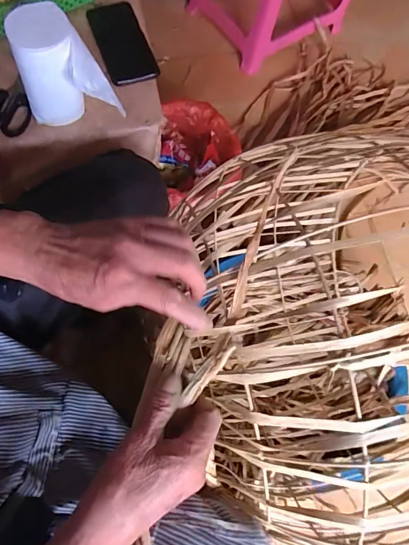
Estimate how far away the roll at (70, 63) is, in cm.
50.2
